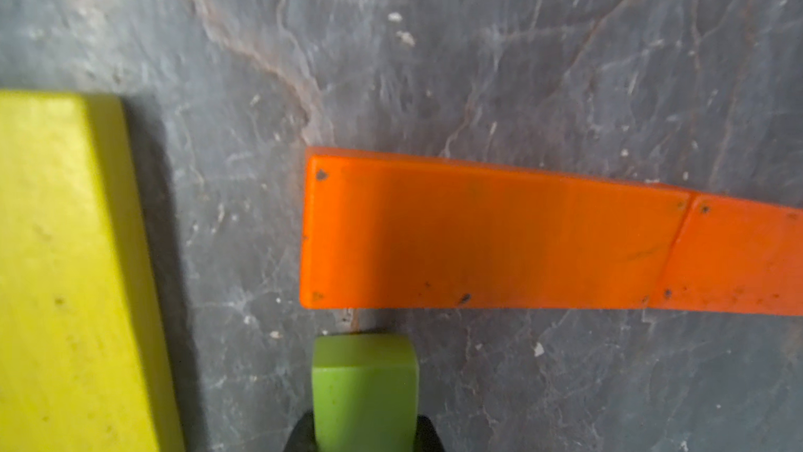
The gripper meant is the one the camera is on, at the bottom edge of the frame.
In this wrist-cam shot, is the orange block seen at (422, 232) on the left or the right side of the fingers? Pretty sure it's right.
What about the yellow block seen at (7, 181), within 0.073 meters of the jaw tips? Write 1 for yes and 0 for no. 0
